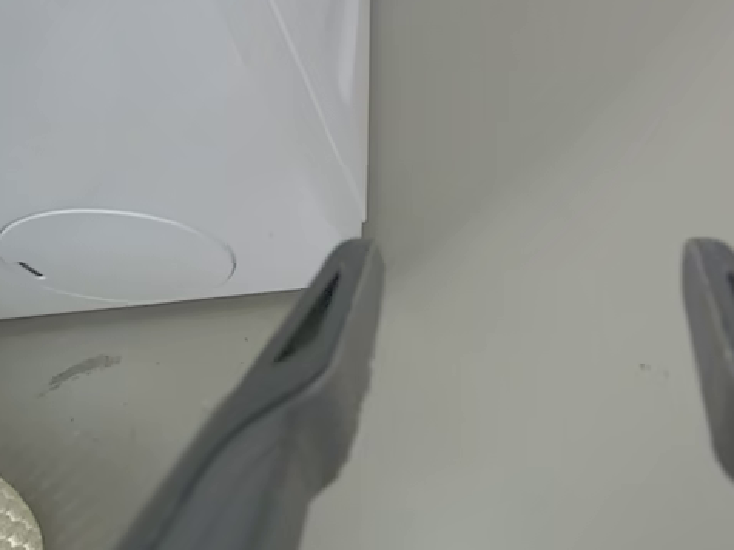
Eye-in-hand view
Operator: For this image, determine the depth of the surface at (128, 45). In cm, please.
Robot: 29.1
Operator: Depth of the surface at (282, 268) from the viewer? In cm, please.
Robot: 45.5
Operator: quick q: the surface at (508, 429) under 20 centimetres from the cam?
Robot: no
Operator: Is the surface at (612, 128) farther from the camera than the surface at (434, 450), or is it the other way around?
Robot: surface at (612, 128)
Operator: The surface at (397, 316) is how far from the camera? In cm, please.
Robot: 48.9
